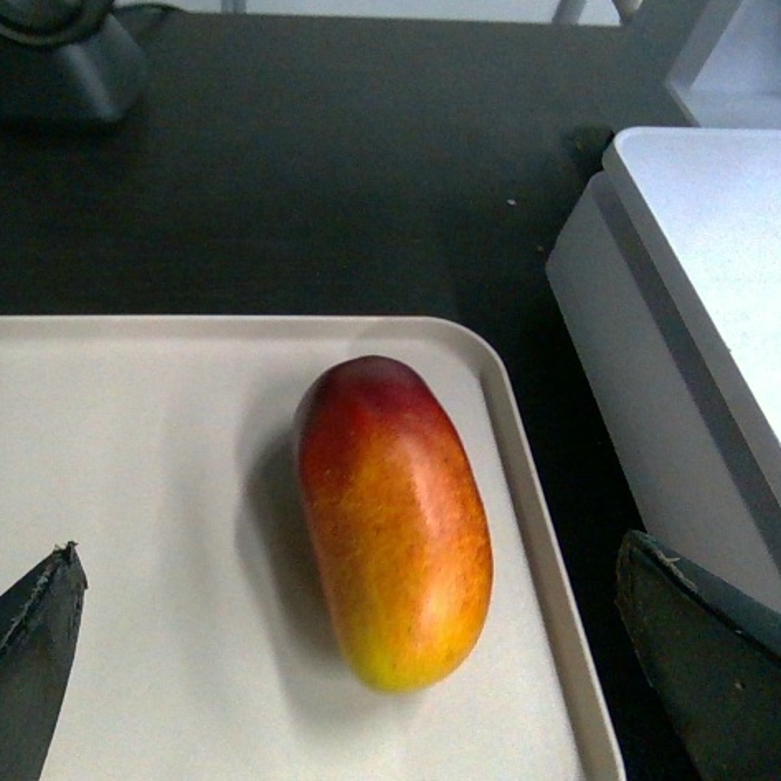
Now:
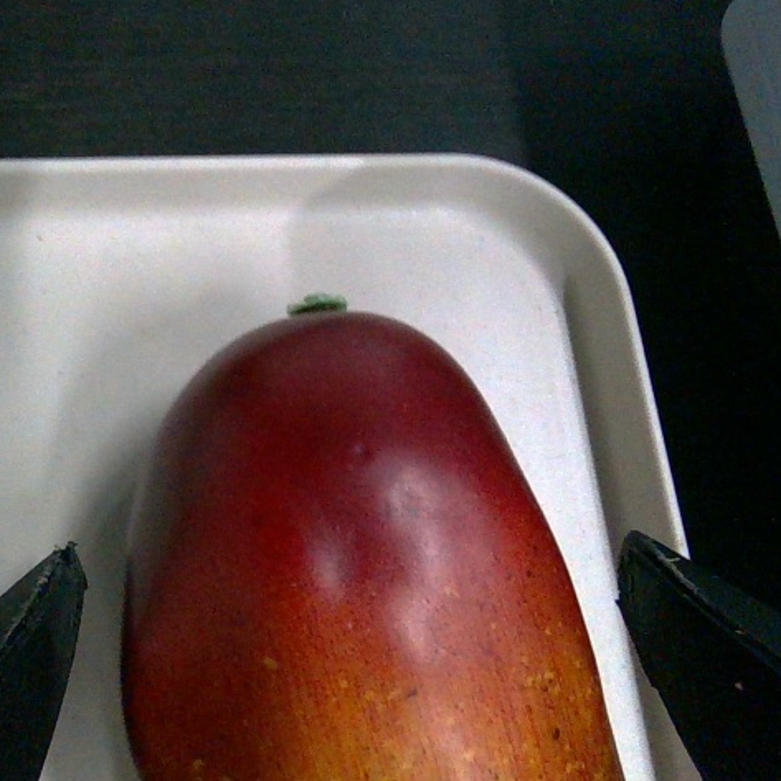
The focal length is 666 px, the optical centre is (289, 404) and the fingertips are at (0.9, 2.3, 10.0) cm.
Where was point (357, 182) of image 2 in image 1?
[378, 328]
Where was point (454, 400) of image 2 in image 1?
[422, 388]
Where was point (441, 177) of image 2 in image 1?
[419, 327]
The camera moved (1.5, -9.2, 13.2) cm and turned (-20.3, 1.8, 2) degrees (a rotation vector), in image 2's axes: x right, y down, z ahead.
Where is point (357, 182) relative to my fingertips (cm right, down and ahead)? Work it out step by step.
Match in image 1: (378, 328)
Lens distortion: small
Corrected for the turn = (378, 328) rotated by (20.3, -1.8, -2) degrees = (358, 65)
Shift in y = 65 - 182 = -117 px
Pixels from centre = 65 - 404 = -339 px
Depth = (focal length · move down - pixels from centre · move ahead) / shift = (666 · (-9.2) - (-339) · 13.2) / (-117) = (-6127.2 - (-4474.8)) / (-117) = -1652.4 / (-117) = 14.1 cm
Right of the camera = (x - centre x) · depth / focal length = (357 - 289) · 14.1 / 666 = 1.4 cm
Down from the camera = (y - centre y) · depth / focal length = (182 - 404) · 14.1 / 666 = -4.7 cm
Offset = (right, down, depth) - fingertips = (1.4, -4.7, 14.1) - (0.9, 2.3, 10.0) = (0.5, -7.0, 4.1) cm
Between the fingers? no
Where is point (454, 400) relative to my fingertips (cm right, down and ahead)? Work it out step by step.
Match in image 1: (422, 388)
Lens distortion: small
Corrected for the turn = (422, 388) rotated by (20.3, -1.8, -2) degrees = (404, 135)
Shift in y = 135 - 400 = -265 px
Pixels from centre = 135 - 404 = -269 px
Depth = (focal length · move down - pixels from centre · move ahead) / shift = (666 · (-9.2) - (-269) · 13.2) / (-265) = (-6127.2 - (-3550.8)) / (-265) = -2576.4 / (-265) = 9.7 cm
Right of the camera = (x - centre x) · depth / focal length = (454 - 289) · 9.7 / 666 = 2.4 cm
Down from the camera = (y - centre y) · depth / focal length = (400 - 404) · 9.7 / 666 = -0.1 cm
Offset = (right, down, depth) - fingertips = (2.4, -0.1, 9.7) - (0.9, 2.3, 10.0) = (1.5, -2.4, -0.3) cm
Between the fingers? no
